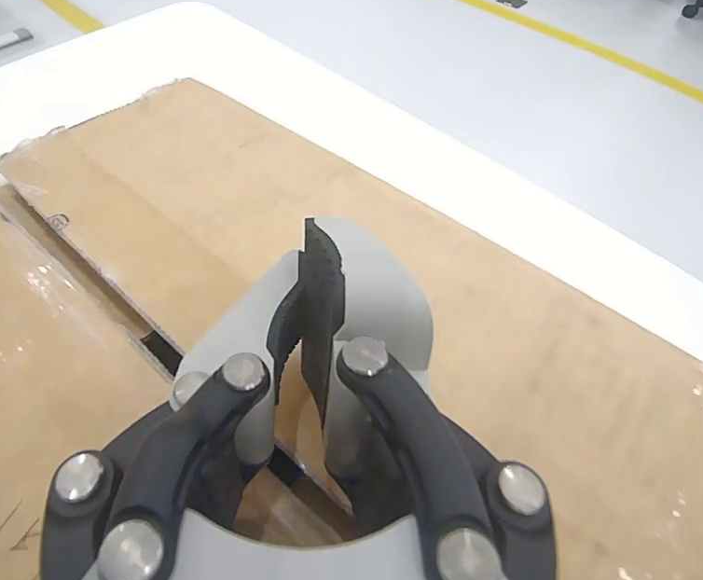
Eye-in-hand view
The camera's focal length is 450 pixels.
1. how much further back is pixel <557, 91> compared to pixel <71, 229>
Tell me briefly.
Roughly 148.7 centimetres farther from the camera.
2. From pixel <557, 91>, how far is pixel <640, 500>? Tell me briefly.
~184.1 centimetres
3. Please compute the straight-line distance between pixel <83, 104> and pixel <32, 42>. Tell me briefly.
Just about 171.2 centimetres.
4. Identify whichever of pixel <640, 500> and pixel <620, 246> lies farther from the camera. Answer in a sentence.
The more distant is pixel <620, 246>.
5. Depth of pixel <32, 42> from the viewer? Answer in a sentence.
It's roughly 162.2 centimetres from the lens.
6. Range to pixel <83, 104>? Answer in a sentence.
Pixel <83, 104> sits about 48.4 centimetres away.
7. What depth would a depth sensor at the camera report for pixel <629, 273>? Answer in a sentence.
It's 39.8 centimetres away.
